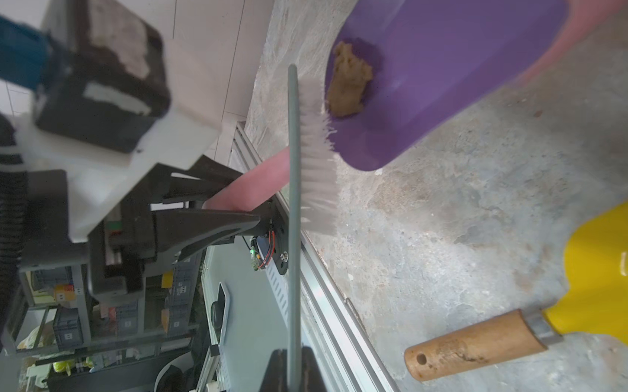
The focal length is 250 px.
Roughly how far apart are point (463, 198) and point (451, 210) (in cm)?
1.2

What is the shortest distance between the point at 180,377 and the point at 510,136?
1246 millimetres

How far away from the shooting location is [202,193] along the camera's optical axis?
196mm

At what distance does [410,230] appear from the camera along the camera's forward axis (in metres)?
0.23

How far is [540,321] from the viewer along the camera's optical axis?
0.479 ft

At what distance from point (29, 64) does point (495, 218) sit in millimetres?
238

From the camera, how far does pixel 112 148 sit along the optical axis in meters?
0.09

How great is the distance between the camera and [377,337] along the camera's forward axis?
250 millimetres

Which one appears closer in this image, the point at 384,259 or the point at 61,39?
the point at 61,39

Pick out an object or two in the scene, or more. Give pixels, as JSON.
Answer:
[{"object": "brush", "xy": [316, 146]}]

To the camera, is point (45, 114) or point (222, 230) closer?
point (45, 114)

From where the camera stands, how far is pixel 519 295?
0.17 m

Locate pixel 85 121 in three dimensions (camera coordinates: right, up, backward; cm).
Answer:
(-7.2, 2.2, -7.4)

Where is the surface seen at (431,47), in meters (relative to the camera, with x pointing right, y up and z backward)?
(0.046, 0.055, -0.109)

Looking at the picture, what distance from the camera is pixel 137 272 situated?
0.435 feet

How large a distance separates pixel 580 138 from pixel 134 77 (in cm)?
21.5

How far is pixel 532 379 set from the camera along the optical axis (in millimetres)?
157

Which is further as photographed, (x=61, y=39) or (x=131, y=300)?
(x=131, y=300)
